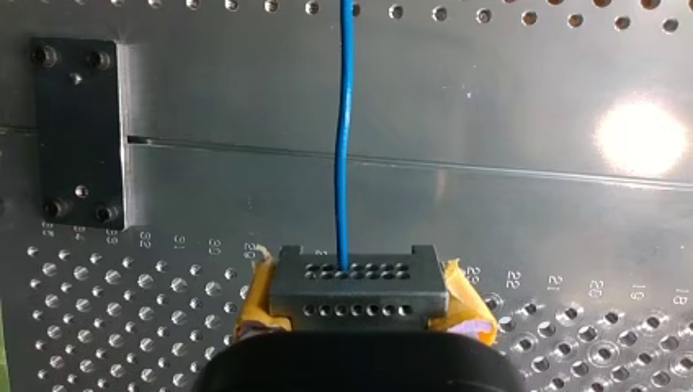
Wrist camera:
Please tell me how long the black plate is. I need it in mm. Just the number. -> 99
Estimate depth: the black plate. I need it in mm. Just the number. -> 263
